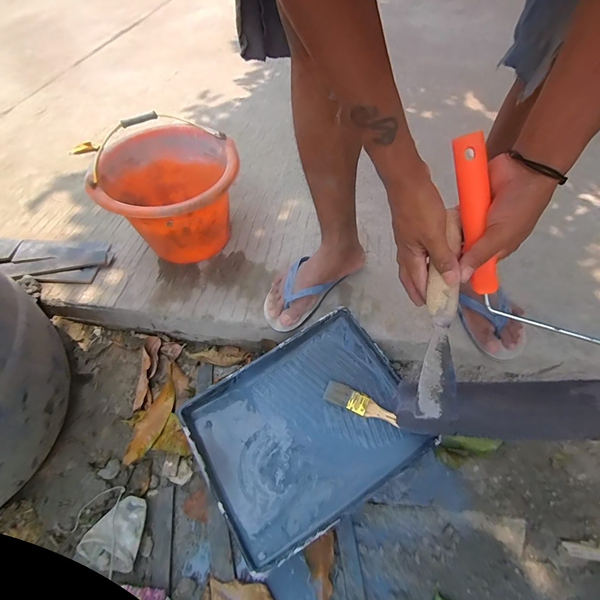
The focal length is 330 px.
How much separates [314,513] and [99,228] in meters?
0.785

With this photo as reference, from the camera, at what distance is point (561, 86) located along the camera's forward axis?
0.940 ft

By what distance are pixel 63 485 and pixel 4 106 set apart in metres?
1.385

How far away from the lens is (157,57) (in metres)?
1.526

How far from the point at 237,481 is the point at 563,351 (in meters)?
0.615

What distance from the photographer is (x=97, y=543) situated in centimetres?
51.9

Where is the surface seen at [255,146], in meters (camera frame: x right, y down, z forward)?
(-0.138, -0.478, 1.039)

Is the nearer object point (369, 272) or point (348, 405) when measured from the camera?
point (348, 405)

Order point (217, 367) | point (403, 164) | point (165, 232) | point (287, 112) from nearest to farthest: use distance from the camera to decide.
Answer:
point (403, 164) < point (165, 232) < point (217, 367) < point (287, 112)

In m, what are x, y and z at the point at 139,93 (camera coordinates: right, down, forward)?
(-0.602, -0.775, 1.254)

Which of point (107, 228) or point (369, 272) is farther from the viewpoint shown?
point (107, 228)

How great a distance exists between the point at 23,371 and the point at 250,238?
1.592 feet

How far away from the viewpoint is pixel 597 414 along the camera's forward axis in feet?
1.112

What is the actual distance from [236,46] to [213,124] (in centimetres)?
68.4

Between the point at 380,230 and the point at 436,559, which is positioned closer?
the point at 436,559

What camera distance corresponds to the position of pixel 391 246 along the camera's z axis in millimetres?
757

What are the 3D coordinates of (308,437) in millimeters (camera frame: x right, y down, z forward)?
(15, 239, 582)

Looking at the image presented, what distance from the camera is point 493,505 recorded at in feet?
1.820

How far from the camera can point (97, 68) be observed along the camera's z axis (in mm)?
1437

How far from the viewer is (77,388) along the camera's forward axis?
0.674m

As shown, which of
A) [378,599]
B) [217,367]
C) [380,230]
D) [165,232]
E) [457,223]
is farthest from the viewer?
[380,230]

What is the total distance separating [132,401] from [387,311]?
21.50 inches

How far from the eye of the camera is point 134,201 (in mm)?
724
